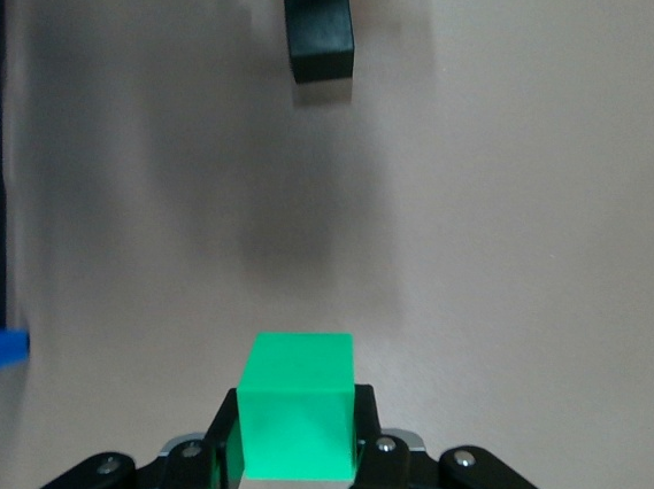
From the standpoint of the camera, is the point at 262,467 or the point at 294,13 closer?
the point at 262,467

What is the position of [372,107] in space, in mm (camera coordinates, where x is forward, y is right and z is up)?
(270, 28, 83)

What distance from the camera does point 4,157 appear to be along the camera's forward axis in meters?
0.276

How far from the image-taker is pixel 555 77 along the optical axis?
0.874 feet

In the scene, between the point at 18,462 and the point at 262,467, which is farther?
the point at 18,462

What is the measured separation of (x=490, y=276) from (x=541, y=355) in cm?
5.5

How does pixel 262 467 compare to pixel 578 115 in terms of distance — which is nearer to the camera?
pixel 262 467

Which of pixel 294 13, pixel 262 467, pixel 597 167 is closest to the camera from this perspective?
pixel 262 467

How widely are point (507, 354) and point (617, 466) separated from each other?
0.089m

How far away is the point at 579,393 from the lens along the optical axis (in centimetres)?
25.6

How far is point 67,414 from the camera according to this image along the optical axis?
0.869ft

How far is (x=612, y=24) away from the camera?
267 mm

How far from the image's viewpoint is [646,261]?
25.9 centimetres

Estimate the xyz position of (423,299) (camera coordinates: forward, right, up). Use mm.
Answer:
(262, 57, -32)

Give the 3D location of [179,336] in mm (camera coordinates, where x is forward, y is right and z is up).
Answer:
(265, -88, -55)

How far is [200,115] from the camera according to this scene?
273mm

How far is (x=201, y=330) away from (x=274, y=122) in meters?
0.133

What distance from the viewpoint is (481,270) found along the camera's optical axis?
0.262 m

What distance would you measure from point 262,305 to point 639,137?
246 millimetres

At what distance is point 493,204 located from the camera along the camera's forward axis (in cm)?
26.4

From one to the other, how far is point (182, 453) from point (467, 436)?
0.639 feet

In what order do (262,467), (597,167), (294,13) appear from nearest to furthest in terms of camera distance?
1. (262,467)
2. (294,13)
3. (597,167)

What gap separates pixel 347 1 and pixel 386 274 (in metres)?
0.152
